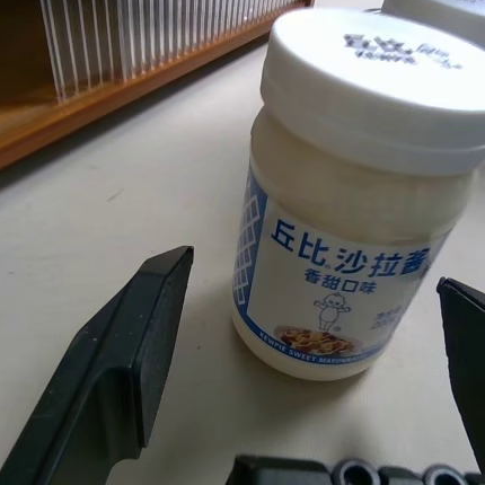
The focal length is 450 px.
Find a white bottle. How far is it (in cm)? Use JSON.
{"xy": [380, 120], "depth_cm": 8.5}
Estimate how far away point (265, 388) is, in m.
0.144
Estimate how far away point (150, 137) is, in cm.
24.4
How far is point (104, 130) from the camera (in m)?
0.239
